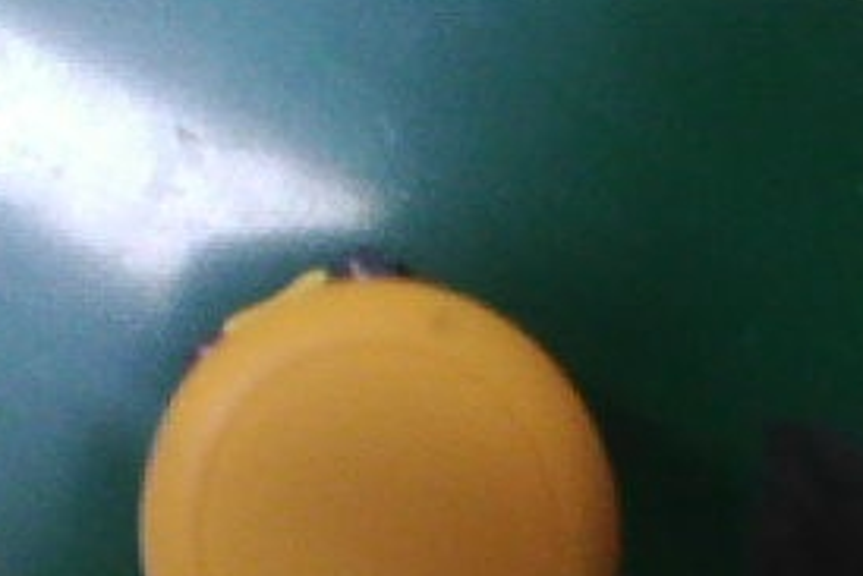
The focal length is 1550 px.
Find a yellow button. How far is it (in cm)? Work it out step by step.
Location: (376, 495)
Endpoints: (143, 535), (615, 535)
Size in the image = 615 - 143 = 472 px
Physical size ≈ 4.5 cm
Distance from the camera = focal length × physical size / size in the image = 1550 × 4.5 / 472 = 14.8 cm
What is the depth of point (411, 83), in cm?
20.4
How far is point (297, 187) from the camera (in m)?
0.20
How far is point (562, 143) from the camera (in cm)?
20.2
